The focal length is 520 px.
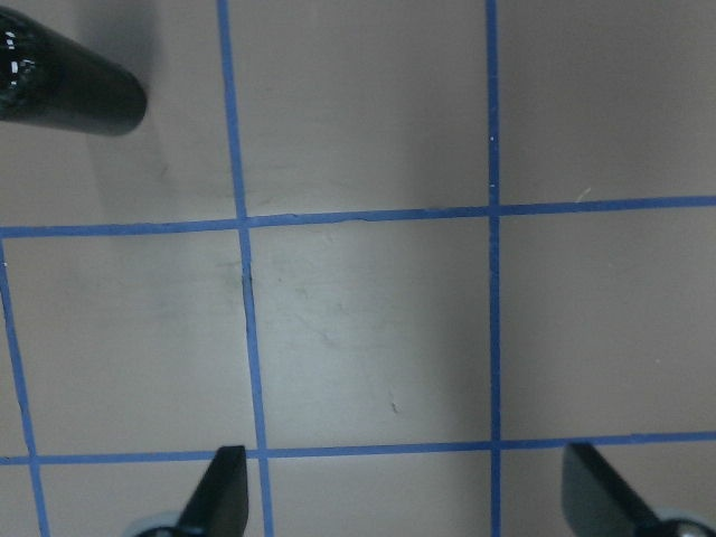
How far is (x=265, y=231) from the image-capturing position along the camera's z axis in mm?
499

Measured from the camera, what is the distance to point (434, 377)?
1.708ft

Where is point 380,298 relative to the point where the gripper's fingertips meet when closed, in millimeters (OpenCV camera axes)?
(6, -29, 348)

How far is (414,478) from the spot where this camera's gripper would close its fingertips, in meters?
0.41

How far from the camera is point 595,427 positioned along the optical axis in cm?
52.8

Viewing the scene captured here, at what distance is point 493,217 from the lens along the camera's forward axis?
494mm

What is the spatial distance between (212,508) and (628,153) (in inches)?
19.33

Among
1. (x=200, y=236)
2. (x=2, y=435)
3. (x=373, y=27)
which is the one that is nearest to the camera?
(x=373, y=27)

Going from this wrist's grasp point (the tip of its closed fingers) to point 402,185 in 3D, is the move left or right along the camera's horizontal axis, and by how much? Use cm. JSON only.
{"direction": "right", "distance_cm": 2.5}

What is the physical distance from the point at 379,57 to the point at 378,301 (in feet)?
0.75

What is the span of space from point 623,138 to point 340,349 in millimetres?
335

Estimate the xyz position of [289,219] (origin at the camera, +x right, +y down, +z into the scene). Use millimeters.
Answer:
(-71, -46, 497)

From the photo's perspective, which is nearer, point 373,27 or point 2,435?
point 373,27

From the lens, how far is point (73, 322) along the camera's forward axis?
51.6cm

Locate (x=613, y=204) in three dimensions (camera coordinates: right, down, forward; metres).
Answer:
(0.238, -0.061, 0.491)

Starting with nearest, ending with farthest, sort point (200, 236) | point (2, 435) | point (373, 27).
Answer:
point (373, 27) → point (200, 236) → point (2, 435)

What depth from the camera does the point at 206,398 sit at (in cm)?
52.7

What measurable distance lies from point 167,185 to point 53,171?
110 mm

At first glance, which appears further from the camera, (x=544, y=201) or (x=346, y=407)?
(x=346, y=407)

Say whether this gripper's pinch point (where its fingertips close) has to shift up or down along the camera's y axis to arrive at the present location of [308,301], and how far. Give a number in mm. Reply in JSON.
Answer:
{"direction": "up", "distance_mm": 25}

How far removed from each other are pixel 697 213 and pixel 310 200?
36.9 cm

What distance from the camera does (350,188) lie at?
49.1 cm

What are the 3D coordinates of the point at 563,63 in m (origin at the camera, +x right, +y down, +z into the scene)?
(0.183, -0.187, 0.471)

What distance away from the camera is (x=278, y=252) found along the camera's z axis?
50.2cm

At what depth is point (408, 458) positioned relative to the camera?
1.756 ft

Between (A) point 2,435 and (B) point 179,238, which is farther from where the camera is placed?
(A) point 2,435

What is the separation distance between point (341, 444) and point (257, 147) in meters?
0.31
